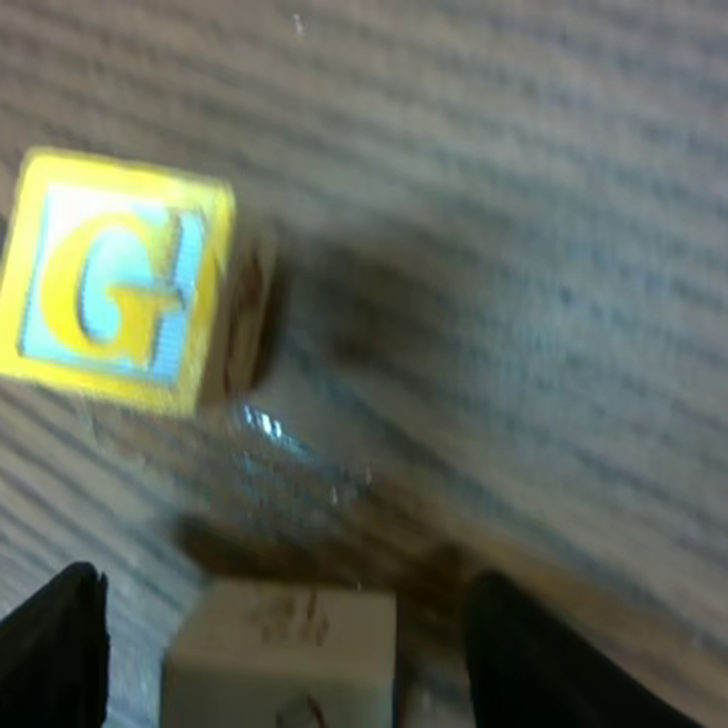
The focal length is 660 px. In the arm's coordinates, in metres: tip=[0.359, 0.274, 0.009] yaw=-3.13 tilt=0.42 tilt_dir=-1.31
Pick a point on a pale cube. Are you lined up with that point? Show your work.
Pale cube: pixel (278, 652)
Where the gripper would land: (299, 602)
Offset right in the picture ~ -0.002 m
Offset up in the picture ~ -0.002 m
Picture right, in the arm's axes = (cos(yaw), sin(yaw)) = (cos(-3.13), sin(-3.13)) = (-1.000, -0.012)
Picture up, in the arm's axes = (-sin(yaw), cos(yaw)) = (0.012, -1.000)
Move = offset right * picture right + offset up * picture up = -0.002 * (-1.000, -0.012) + (-0.002) * (0.012, -1.000) = (0.002, 0.002) m
Goal = tip + move = (0.359, 0.274) + (0.002, 0.002) = (0.361, 0.276) m
Length of the move = sqrt(0.002**2 + 0.002**2) = 0.003 m
Lined up (within 0.02 m)? 0.003 < 0.02, so yes
